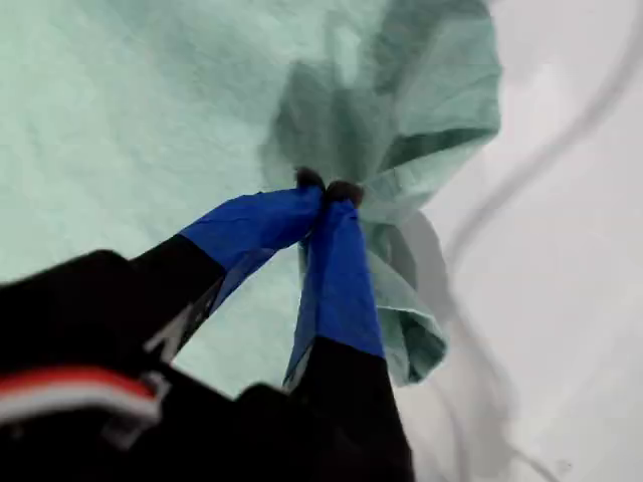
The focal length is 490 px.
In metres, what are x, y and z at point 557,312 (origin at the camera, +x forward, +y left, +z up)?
(0.225, -0.108, -0.032)

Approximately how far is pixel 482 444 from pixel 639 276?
0.371 feet

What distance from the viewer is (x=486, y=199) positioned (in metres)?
0.226

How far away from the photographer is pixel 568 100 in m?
0.203

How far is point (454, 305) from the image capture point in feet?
0.803

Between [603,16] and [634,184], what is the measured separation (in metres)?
0.067

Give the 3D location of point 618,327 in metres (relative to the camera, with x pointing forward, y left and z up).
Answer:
(0.216, -0.130, -0.038)

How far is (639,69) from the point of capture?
0.191 m

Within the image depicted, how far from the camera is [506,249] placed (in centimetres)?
22.8

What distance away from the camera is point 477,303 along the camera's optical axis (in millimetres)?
239

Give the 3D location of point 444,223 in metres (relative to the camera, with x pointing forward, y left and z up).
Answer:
(0.236, -0.060, 0.009)

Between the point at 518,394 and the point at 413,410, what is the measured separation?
57 mm

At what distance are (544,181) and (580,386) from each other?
0.096 m

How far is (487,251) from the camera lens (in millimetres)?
232

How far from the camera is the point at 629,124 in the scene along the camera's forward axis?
0.197 metres

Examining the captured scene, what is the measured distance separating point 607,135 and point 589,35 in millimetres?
40

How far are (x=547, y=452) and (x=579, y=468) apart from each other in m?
0.015

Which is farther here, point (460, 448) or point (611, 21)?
point (460, 448)

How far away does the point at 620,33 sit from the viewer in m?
0.191

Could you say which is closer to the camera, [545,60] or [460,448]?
[545,60]
